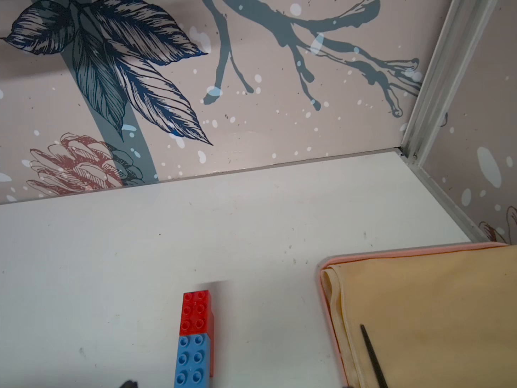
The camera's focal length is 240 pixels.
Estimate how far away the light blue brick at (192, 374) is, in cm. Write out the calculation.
Physical size ~ 3.4 cm
Edge pixels: (175, 373), (209, 375)
Size in pixels = sqrt((209 - 175)**2 + (375 - 373)**2) = 34 px
Distance from the camera = focal length * physical size / size in pixels = 240 * 3.4 / 34 = 24.0 cm
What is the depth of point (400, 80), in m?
0.469
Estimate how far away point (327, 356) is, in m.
0.268
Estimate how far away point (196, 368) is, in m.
0.241
